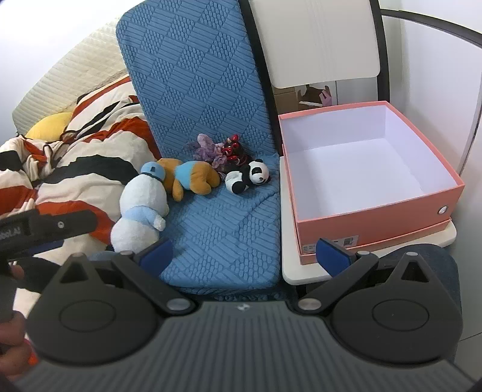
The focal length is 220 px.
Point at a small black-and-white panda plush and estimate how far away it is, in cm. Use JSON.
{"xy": [253, 173], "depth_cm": 50.5}
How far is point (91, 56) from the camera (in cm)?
86.5
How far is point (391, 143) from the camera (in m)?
0.494
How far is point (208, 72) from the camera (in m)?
0.476
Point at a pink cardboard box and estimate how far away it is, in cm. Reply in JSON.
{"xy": [369, 183], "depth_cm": 45.0}
